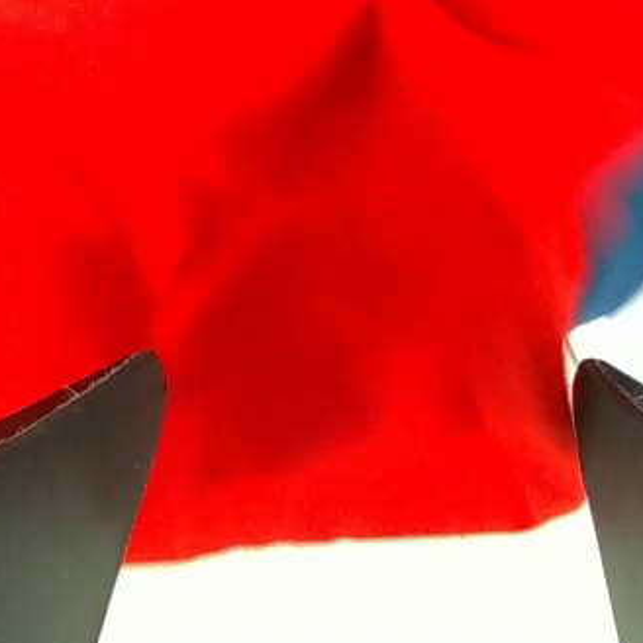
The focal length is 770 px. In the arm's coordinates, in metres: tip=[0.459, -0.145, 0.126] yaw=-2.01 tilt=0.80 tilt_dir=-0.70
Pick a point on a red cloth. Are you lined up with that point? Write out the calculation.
Red cloth: at (251, 95)
Going straight down, the gripper lands at: (326, 333)
Gap right in the picture ~ -0.018 m
Gap up in the picture ~ 0.059 m
Picture right, in the arm's axes = (cos(yaw), sin(yaw)) = (cos(-2.01), sin(-2.01)) = (-0.425, -0.905)
Picture up, in the arm's axes = (-sin(yaw), cos(yaw)) = (0.905, -0.425)
Move = gap right * picture right + gap up * picture up = -0.018 * (-0.425, -0.905) + 0.059 * (0.905, -0.425) = (0.061, -0.009) m
New position = tip + move = (0.459, -0.145) + (0.061, -0.009) = (0.520, -0.154) m
Distance to move = sqrt(0.061**2 + (-0.009)**2) = 0.062 m
Lined up (within 0.02 m)? 0.062 >= 0.02, so no
